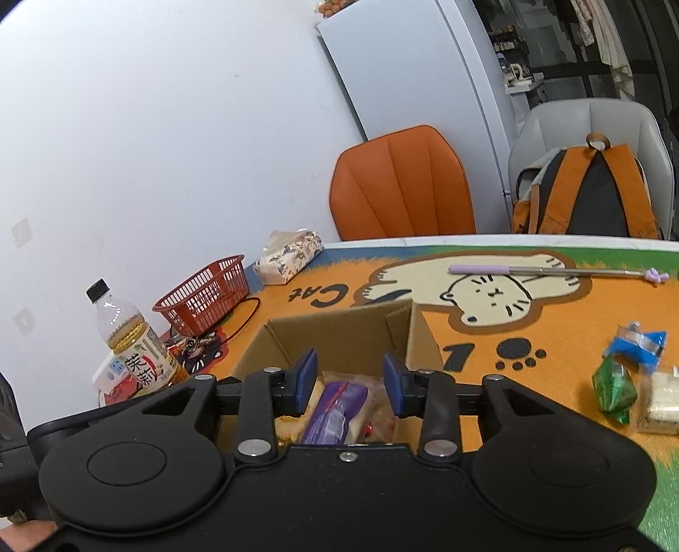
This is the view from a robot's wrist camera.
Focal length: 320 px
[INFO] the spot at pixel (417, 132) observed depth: 0.981m
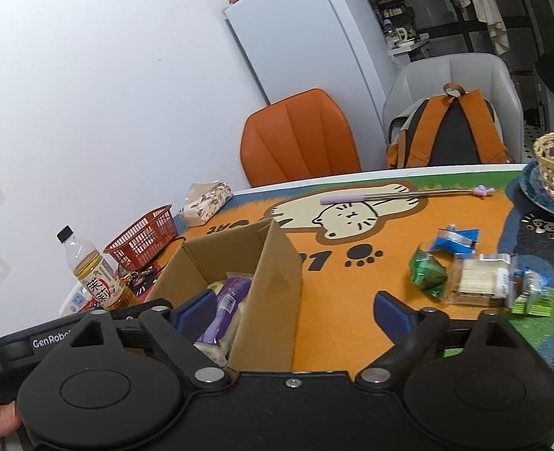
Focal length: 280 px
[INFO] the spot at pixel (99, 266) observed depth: 0.417m
